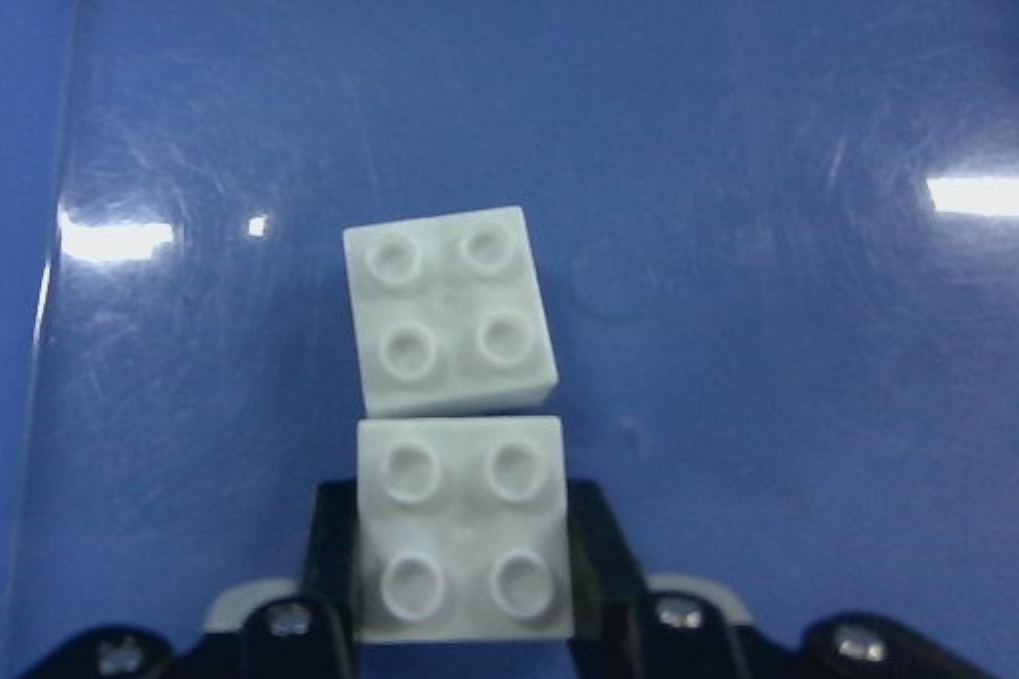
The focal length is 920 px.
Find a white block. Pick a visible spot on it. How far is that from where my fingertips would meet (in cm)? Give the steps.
Where the fingertips would meet: at (457, 539), depth ≈ 16.0 cm
White block: at (462, 495), depth ≈ 13.8 cm
Forward = object depth − fingertip depth = 13.8 − 16.0 = -2.2 cm
Right of the fingertips ≈ -0.1 cm
Down from the fingertips ≈ -1.4 cm
Distance = √(forward² + right² + down²) = √((-2.2)² + (-0.1)² + (-1.4)²) = 2.6 cm
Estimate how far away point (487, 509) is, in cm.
13.7
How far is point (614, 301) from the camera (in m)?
0.17
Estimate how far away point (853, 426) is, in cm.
16.6
